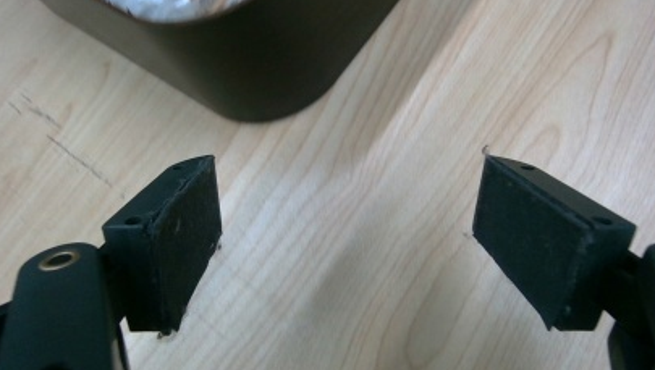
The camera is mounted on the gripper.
Seen from the camera, the spot at pixel (625, 146) lies at a depth of 12.9 centimetres.
Seen from the camera, the spot at pixel (426, 151) lies at a depth of 14.5 centimetres.
Measured from the camera, the spot at pixel (442, 28) is 16.5 centimetres away.
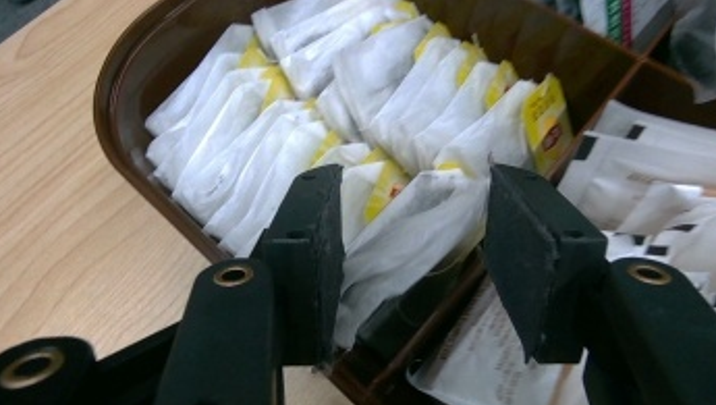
Seen from the camera, the spot at pixel (185, 156) lies at a depth of 15.1 centimetres.
Seen from the camera, the spot at pixel (67, 271) lies at a depth of 18.3 centimetres.
Measured from the camera, the spot at pixel (451, 136) is 14.6 centimetres away.
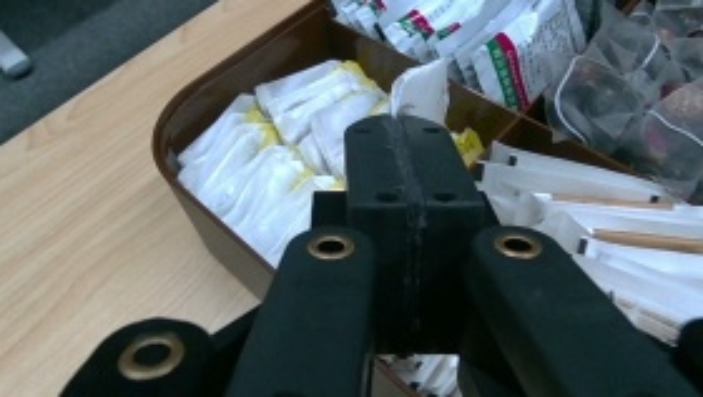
Seen from the camera, the spot at pixel (608, 33) lies at a depth of 24.5 centimetres.
Seen from the camera, the spot at pixel (33, 43) lies at a depth of 161.6 centimetres.
Measured from the camera, the spot at pixel (222, 51) is 37.4 centimetres away.
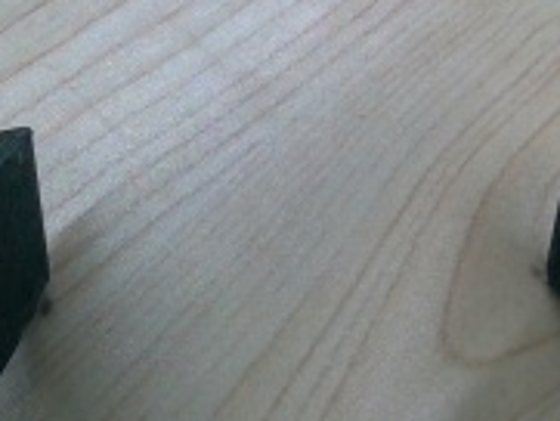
Seen from the camera, the spot at pixel (533, 308) lies at a depth of 10.3 centimetres.
Seen from the camera, the spot at pixel (187, 23) lies at a depth of 12.0 centimetres.
Measured from the camera, the spot at pixel (320, 17) is 12.2 centimetres away.
